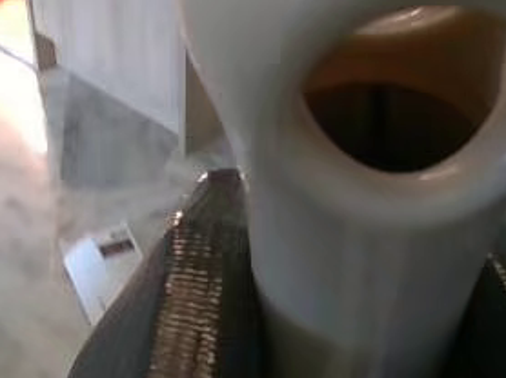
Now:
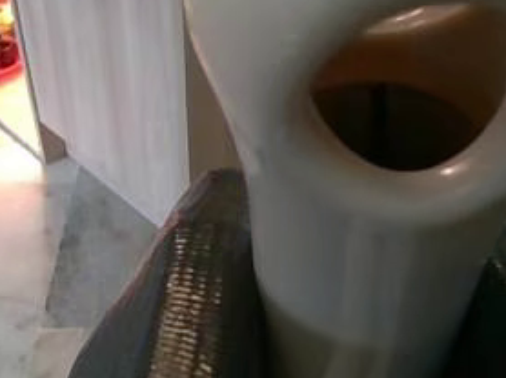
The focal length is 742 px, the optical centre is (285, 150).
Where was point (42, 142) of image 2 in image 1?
[36, 51]
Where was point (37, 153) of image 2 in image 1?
[30, 62]
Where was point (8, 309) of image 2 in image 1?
[28, 178]
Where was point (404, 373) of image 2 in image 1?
on the gripper
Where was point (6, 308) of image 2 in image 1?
[27, 177]
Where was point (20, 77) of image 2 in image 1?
out of view
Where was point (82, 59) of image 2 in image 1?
out of view
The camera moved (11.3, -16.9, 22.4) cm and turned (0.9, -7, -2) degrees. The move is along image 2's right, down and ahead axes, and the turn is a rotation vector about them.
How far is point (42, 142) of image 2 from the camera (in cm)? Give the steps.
In image 1: (36, 51)
Lens distortion: small
With the camera's turn undone = (36, 51) rotated by (-0.9, 7, 2) degrees = (137, 59)
Parallax in x = 137 - 42 = 95 px
Pixels from centre = 137 - 285 = -148 px
Depth = (focal length * move right - pixels from centre * move ahead) / parallax = (742 * 11.3 - (-148) * 22.4) / 95 = (8384.6 - (-3315.2)) / 95 = 11699.8 / 95 = 123.2 cm
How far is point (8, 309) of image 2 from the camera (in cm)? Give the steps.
In image 1: (28, 178)
Lens distortion: small
With the camera's turn undone = (28, 178) rotated by (-0.9, 7, 2) degrees = (125, 181)
Parallax in y = 181 - 309 = -128 px
Pixels from centre = 181 - 150 = 31 px
Depth = (focal length * move down - pixels from centre * move ahead) / parallax = (742 * (-16.9) - 31 * 22.4) / (-128) = (-12539.8 - 694.4) / (-128) = -13234.2 / (-128) = 103.4 cm
